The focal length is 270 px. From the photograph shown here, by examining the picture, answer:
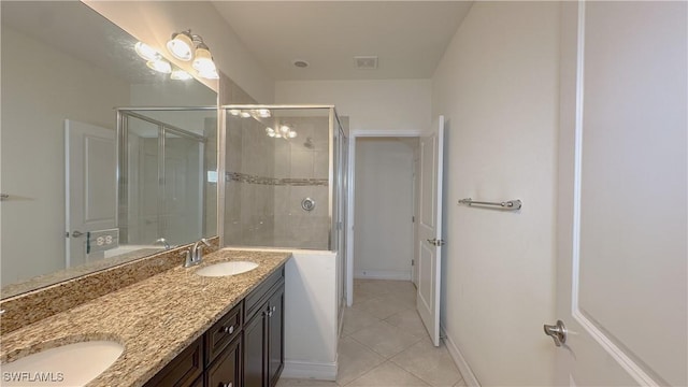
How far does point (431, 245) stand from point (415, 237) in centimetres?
138

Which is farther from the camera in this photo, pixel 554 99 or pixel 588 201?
pixel 554 99

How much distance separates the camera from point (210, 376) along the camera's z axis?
1.04 m

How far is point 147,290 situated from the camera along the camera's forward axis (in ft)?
4.01

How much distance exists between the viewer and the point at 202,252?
6.06ft

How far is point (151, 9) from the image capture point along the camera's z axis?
55.9 inches

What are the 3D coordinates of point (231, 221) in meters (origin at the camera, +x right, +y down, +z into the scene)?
(-0.92, 0.23, 2.24)

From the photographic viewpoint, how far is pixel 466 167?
206 cm

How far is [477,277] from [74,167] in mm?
2186

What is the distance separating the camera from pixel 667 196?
0.50 m

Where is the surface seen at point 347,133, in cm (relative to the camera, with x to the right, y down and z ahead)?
(4, -71, 323)

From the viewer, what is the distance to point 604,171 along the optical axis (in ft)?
2.12

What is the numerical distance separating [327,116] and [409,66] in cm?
117

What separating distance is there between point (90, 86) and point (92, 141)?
0.22 meters

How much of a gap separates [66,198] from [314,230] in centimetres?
172

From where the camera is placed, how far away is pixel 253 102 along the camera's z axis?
264 centimetres

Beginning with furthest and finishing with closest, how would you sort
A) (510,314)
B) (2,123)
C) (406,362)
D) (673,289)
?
(406,362) > (510,314) > (2,123) > (673,289)

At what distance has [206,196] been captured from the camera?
1977mm

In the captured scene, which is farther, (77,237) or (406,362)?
(406,362)

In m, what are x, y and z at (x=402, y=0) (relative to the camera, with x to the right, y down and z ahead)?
(0.41, -1.34, 1.89)

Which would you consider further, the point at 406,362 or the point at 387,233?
the point at 387,233

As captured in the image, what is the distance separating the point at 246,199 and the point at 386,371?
1845mm

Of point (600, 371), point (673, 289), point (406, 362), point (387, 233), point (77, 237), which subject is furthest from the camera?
point (387, 233)
